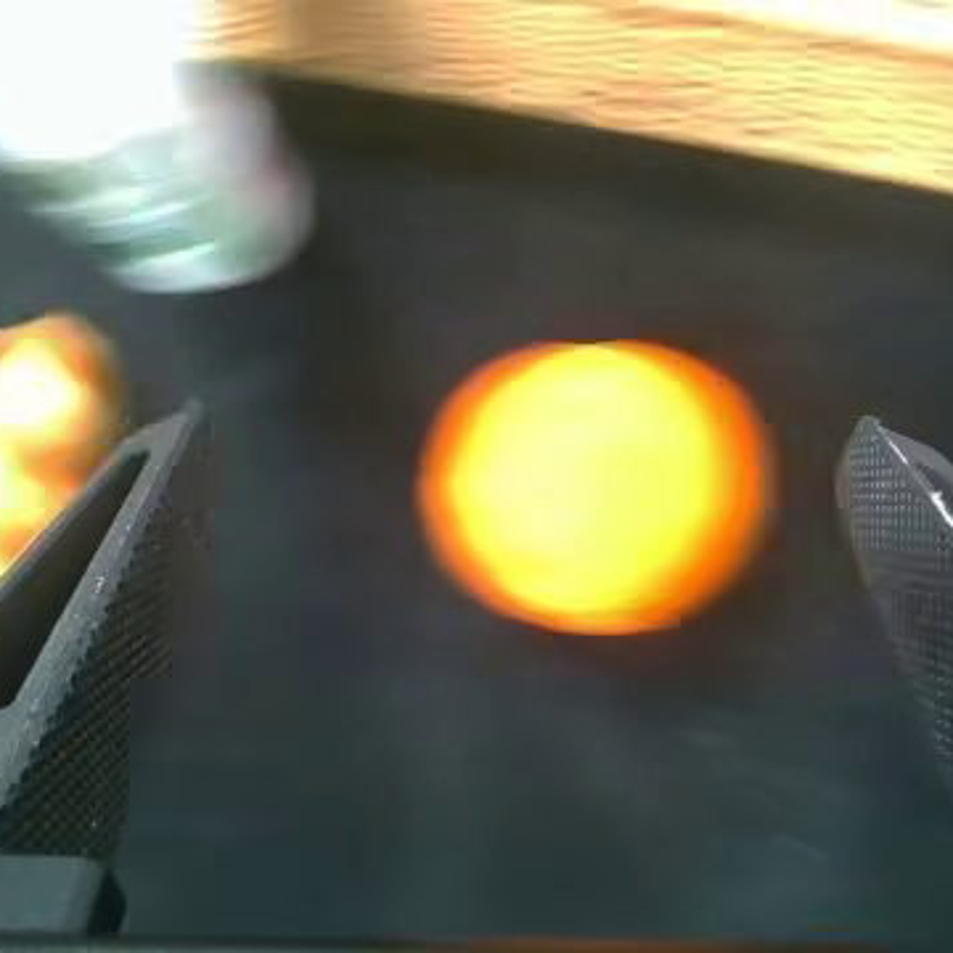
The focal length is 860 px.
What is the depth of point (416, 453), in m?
0.258
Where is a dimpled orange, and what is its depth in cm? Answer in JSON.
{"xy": [594, 491], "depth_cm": 18.6}
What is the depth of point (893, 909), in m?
0.237
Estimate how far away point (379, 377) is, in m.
0.261
